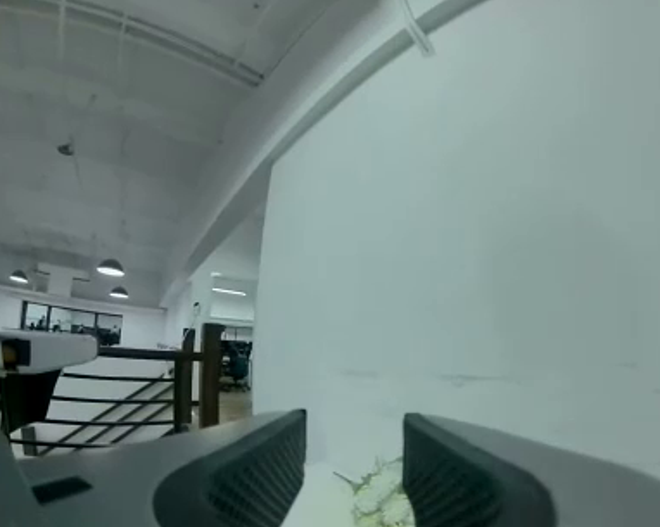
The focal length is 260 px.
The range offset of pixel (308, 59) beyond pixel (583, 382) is 117.3 centimetres.
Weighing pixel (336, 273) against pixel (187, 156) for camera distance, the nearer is pixel (336, 273).
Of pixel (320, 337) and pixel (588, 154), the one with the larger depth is pixel (320, 337).
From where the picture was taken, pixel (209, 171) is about 318.6 centimetres away.
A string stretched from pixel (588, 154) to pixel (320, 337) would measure 82.0 centimetres.
